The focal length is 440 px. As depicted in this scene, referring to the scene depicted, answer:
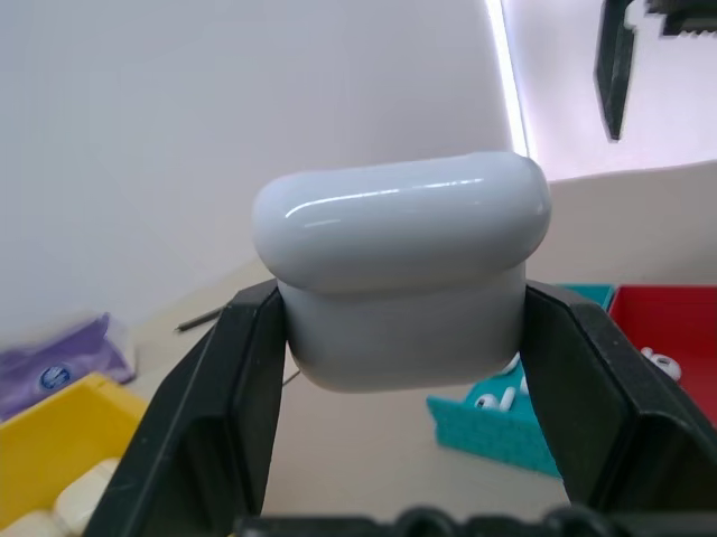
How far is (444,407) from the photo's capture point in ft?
0.782

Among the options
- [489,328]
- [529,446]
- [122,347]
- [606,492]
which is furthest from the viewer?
[122,347]

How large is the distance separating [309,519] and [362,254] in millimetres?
41

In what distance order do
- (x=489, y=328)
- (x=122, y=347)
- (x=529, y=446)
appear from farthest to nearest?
(x=122, y=347), (x=529, y=446), (x=489, y=328)

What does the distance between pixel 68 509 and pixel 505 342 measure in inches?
11.44

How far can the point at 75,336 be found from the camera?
1.443 ft

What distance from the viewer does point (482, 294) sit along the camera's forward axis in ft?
0.274

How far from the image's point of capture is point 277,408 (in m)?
0.084

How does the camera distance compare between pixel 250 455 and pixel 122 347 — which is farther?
pixel 122 347

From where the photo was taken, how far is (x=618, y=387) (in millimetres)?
61

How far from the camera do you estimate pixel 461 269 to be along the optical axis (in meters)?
0.077

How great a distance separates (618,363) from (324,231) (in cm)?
4.9

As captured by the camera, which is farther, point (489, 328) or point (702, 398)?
point (702, 398)

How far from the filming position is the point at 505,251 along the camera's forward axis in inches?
2.95

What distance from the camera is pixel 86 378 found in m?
0.301

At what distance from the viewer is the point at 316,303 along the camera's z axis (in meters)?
0.085

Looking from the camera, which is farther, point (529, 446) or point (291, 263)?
point (529, 446)

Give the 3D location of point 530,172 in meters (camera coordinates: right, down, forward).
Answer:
(0.029, -0.017, 0.075)

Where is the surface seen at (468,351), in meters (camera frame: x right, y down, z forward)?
(0.022, 0.016, 0.089)

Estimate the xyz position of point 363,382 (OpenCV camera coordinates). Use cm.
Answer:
(0.1, 2.3, 9.2)

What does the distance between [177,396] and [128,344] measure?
481mm

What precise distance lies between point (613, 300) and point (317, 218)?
27.1 centimetres

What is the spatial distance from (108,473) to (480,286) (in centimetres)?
28.6
